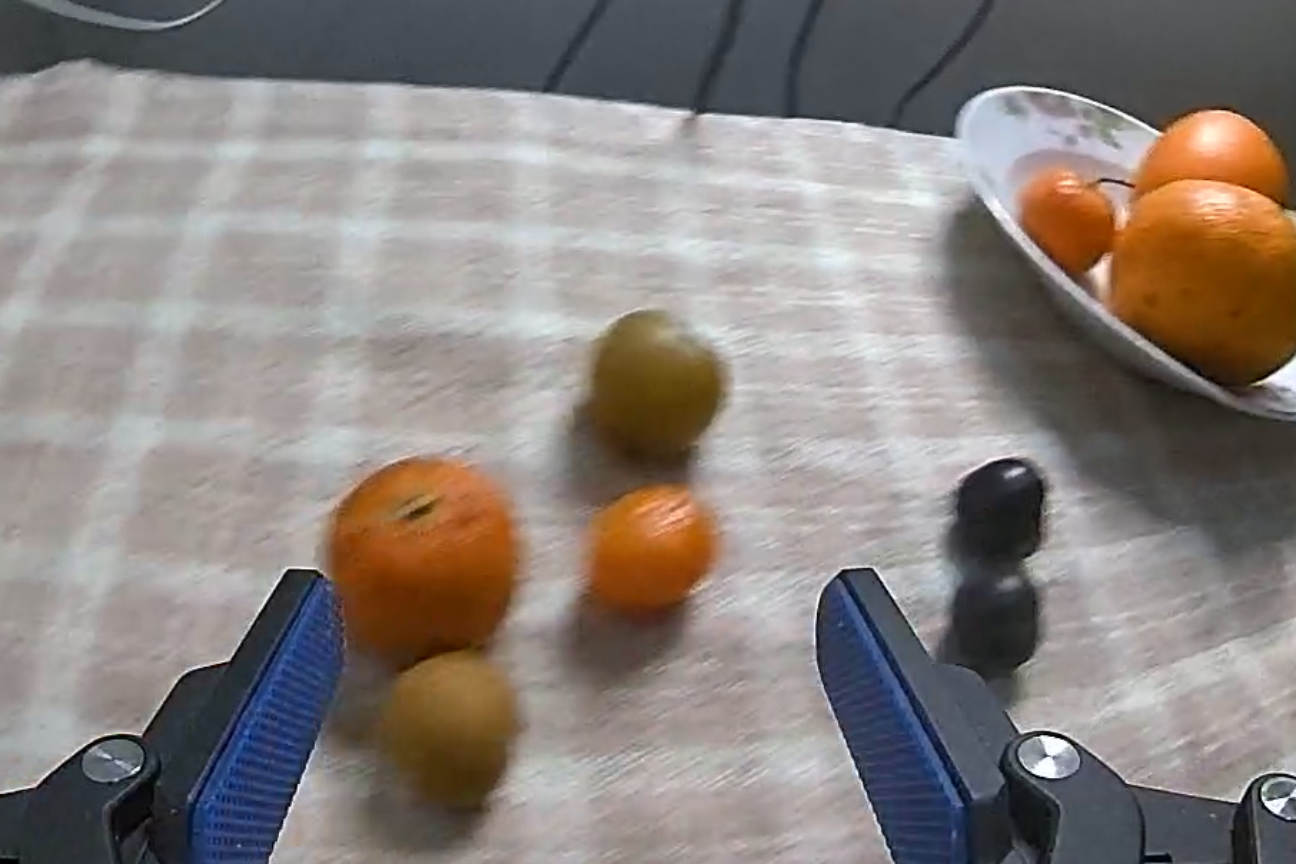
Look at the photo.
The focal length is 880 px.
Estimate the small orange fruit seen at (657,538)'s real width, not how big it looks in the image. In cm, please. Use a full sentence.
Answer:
The real-world width of the small orange fruit seen at (657,538) is close to 2.6 centimetres.
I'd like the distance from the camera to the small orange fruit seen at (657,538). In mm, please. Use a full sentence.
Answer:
The camera is separated from the small orange fruit seen at (657,538) by 170 millimetres.
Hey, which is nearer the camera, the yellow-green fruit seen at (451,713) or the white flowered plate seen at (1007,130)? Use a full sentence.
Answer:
Of the two, the yellow-green fruit seen at (451,713) and the white flowered plate seen at (1007,130), the one nearest the camera is the yellow-green fruit.
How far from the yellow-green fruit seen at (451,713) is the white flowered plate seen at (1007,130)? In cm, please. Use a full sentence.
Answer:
The distance from the white flowered plate seen at (1007,130) to the yellow-green fruit seen at (451,713) is 29.1 centimetres.
